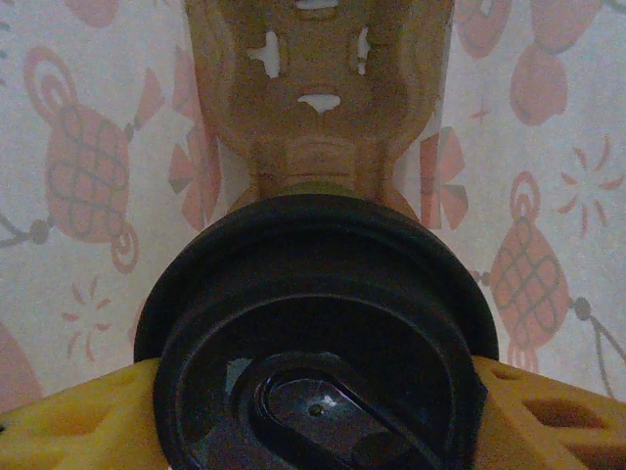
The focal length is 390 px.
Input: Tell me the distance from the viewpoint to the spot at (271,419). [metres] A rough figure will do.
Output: roughly 0.08 metres
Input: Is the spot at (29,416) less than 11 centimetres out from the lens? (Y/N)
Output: Y
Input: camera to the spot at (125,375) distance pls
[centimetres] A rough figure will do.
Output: roughly 8 centimetres
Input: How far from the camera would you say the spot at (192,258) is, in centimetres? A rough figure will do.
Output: roughly 8 centimetres
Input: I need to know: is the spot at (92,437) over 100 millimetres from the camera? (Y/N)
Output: N
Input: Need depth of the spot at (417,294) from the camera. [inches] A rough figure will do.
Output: roughly 3 inches
